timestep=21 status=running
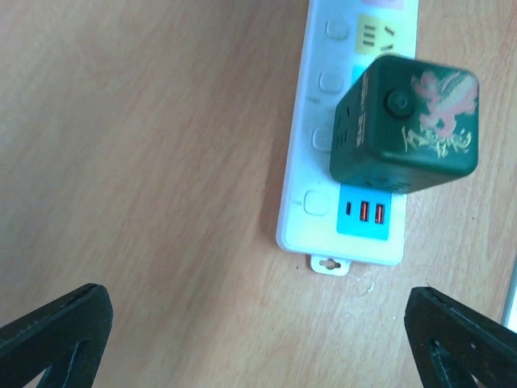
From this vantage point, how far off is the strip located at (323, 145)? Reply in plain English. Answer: The depth is 20.3 cm.
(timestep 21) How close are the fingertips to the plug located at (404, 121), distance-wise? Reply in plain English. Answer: approx 10.8 cm
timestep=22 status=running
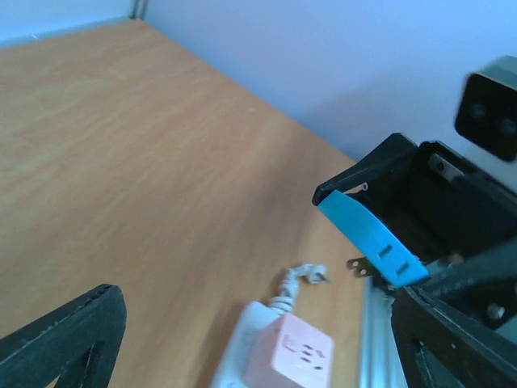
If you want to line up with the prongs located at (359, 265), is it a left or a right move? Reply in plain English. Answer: Right!
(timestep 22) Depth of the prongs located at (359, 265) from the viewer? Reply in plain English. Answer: The prongs located at (359, 265) sits about 18.0 cm away.
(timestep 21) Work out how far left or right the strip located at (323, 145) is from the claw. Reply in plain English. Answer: Maybe 4.1 cm to the right.
